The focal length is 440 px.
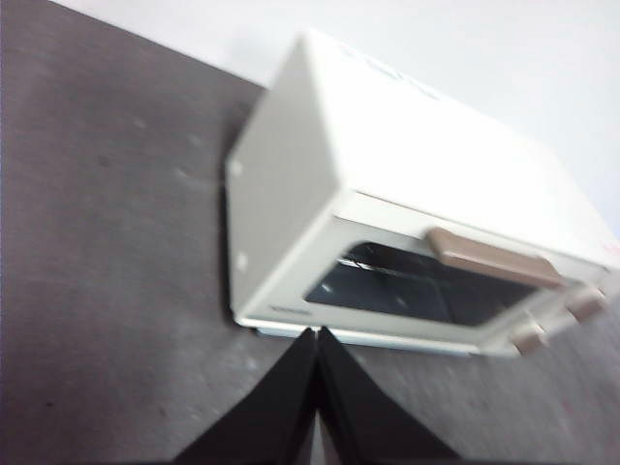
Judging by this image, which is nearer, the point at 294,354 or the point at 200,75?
the point at 294,354

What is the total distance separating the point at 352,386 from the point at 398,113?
31.1 cm

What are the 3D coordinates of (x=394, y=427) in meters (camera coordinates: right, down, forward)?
(0.013, 0.031, 0.071)

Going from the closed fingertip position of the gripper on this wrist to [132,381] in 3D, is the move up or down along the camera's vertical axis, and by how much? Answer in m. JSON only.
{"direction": "down", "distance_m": 0.080}

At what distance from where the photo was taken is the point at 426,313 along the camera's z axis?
520 mm

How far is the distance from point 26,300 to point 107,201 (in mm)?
122

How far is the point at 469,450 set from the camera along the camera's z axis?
44.9 cm

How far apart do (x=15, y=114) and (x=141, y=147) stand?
0.383ft

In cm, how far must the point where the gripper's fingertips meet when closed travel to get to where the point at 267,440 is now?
5.3

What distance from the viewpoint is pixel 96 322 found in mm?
340

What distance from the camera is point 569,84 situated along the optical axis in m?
0.733

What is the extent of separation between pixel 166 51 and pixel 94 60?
0.120m

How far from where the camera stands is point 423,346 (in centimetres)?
47.6

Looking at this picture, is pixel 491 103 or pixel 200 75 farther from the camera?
pixel 491 103

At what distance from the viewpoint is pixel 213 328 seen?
388 mm

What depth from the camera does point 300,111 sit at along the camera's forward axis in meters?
0.340

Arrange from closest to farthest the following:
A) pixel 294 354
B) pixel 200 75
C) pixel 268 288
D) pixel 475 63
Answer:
pixel 294 354, pixel 268 288, pixel 200 75, pixel 475 63

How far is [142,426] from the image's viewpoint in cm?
31.1

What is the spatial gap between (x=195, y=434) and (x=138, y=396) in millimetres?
50

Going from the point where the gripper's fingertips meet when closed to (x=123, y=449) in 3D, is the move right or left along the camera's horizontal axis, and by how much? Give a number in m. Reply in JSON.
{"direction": "left", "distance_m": 0.131}

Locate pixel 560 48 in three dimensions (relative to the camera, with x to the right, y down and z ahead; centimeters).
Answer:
(37.8, -28.7, 68.7)

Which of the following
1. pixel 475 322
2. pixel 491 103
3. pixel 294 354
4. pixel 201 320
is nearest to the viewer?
pixel 294 354

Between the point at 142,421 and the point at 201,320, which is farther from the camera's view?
the point at 201,320

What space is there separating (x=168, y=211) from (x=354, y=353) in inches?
9.39

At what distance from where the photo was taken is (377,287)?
0.507m

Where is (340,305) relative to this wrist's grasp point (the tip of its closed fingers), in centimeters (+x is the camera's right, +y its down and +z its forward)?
(2.0, 3.4, 26.4)

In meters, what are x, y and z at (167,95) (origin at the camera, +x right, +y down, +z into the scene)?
(-0.193, -0.178, 0.569)
